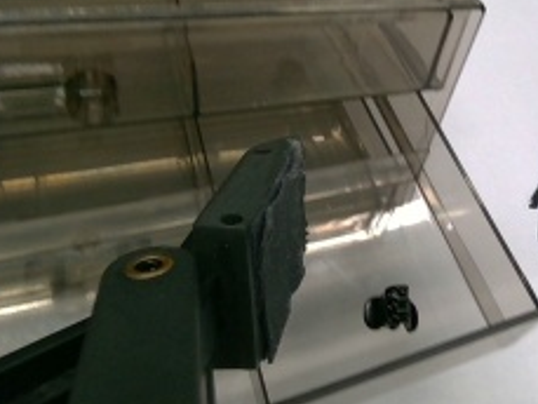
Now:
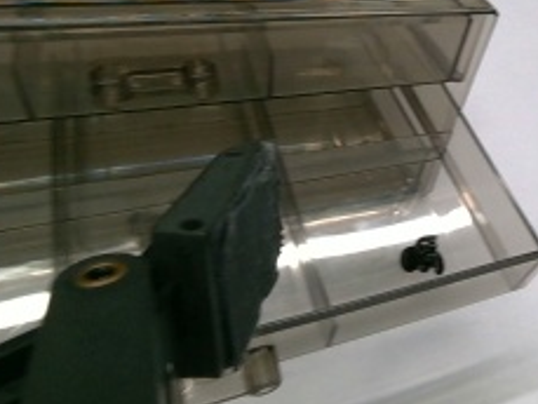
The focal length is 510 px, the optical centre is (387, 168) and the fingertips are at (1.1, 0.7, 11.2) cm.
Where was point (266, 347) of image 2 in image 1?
out of view
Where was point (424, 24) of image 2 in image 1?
[397, 21]
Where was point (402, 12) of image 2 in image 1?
[375, 8]
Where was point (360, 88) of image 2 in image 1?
[329, 99]
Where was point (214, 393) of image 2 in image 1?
out of view
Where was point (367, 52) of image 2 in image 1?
[335, 56]
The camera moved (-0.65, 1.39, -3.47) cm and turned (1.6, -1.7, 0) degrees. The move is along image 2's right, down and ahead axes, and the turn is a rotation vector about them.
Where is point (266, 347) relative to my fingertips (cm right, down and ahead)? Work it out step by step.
Match in image 1: out of view, so can't triangulate
Depth: about 13.9 cm
Right of the camera = (x - centre x) * depth / focal length = (266 - 387) * 13.9 / 510 = -3.3 cm
Down from the camera = (y - centre y) * depth / focal length = (347 - 168) * 13.9 / 510 = 4.9 cm
Offset = (right, down, depth) - fingertips = (-3.3, 4.9, 13.9) - (1.1, 0.7, 11.2) = (-4.4, 4.2, 2.7) cm
Between the fingers? no
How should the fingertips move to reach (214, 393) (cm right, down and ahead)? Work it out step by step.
Match in image 1: out of view, so can't triangulate
Depth: about 12.7 cm
Right of the camera = (x - centre x) * depth / focal length = (214 - 387) * 12.7 / 510 = -4.3 cm
Down from the camera = (y - centre y) * depth / focal length = (393 - 168) * 12.7 / 510 = 5.6 cm
Offset = (right, down, depth) - fingertips = (-4.3, 5.6, 12.7) - (1.1, 0.7, 11.2) = (-5.4, 4.9, 1.5) cm
Between the fingers? no
